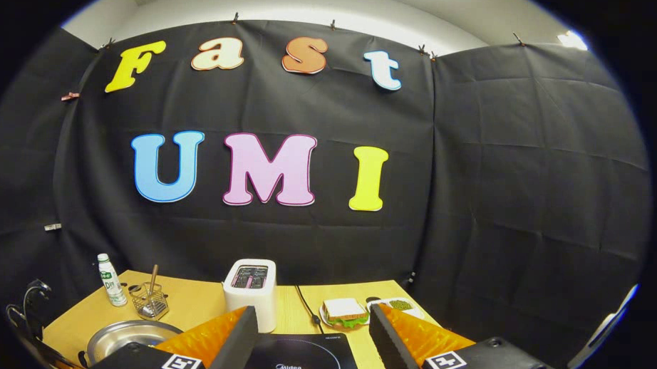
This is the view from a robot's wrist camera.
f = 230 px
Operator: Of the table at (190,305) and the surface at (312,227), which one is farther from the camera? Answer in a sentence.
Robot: Comparing the table at (190,305) and the surface at (312,227), the more distant object is the surface at (312,227).
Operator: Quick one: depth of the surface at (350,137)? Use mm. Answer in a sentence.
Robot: In this image, the depth of the surface at (350,137) is roughly 953 mm.
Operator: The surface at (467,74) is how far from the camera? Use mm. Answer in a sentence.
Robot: The surface at (467,74) has a depth from the camera of 901 mm.
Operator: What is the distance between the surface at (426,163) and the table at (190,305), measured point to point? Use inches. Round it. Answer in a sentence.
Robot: The surface at (426,163) and the table at (190,305) are 47 in apart.
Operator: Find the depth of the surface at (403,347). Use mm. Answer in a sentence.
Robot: In this image, the depth of the surface at (403,347) is roughly 75 mm.
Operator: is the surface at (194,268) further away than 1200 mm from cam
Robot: No
